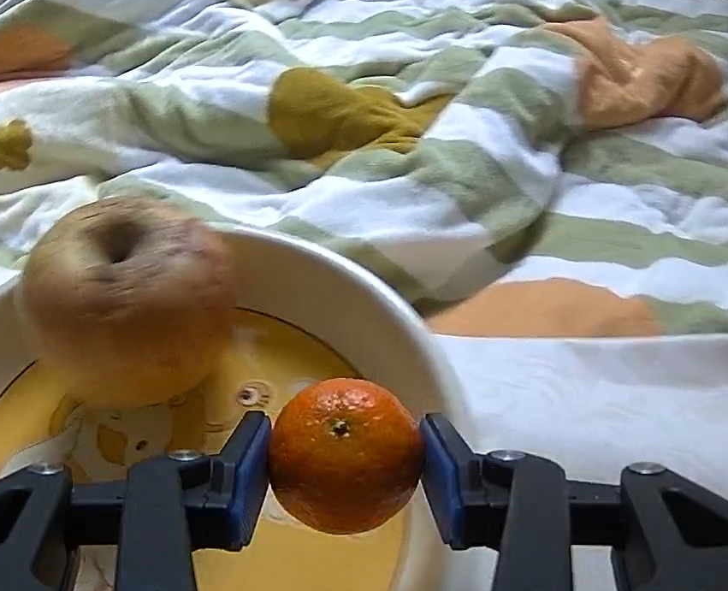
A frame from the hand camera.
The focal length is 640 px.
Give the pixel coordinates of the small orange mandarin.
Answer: (343, 455)
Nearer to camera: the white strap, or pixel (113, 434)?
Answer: The camera can't see the white strap from here.
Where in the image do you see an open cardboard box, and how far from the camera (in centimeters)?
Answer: I can't see the open cardboard box here.
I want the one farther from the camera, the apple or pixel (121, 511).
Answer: the apple
